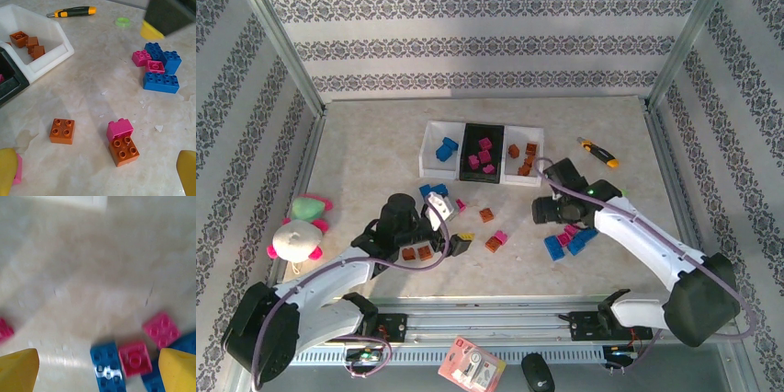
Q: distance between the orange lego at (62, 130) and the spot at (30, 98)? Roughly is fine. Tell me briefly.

That's roughly 10 centimeters.

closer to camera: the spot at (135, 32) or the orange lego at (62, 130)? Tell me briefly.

the orange lego at (62, 130)

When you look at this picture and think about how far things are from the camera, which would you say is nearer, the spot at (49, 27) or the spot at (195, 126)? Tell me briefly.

That's the spot at (195, 126).

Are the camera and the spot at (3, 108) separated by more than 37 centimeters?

no

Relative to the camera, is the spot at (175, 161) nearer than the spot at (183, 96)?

yes

